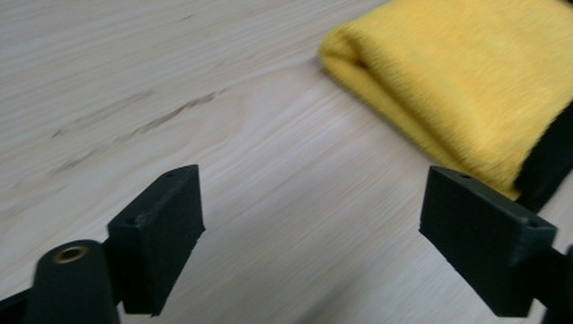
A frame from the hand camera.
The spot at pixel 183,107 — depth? 174 mm
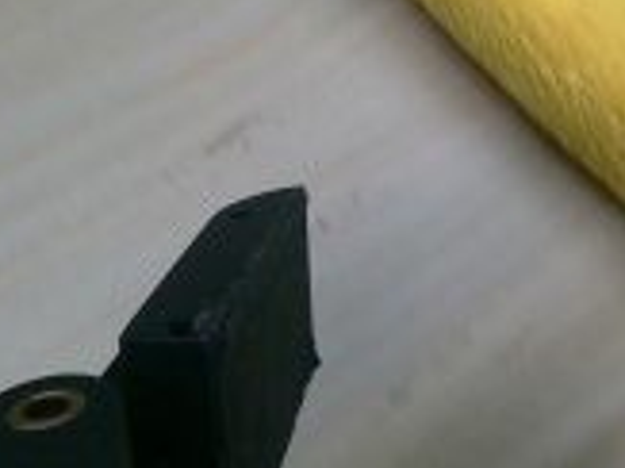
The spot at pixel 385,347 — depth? 138 mm
